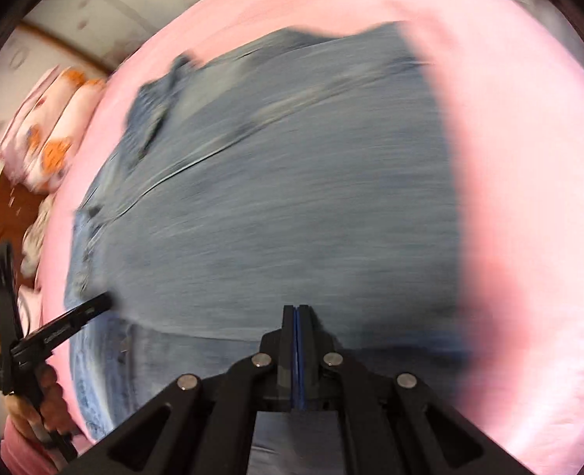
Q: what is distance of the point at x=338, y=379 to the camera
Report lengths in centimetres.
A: It's roughly 6.8 centimetres from the lens.
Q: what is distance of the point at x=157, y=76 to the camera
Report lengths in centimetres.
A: 35.7 centimetres from the camera.
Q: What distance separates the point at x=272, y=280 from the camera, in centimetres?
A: Maybe 12.0 centimetres.
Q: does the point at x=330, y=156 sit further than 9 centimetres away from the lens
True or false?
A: True
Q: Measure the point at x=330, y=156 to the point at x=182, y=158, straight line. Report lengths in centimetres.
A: 13.4 centimetres
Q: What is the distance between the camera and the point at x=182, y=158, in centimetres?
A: Its depth is about 18.5 centimetres.
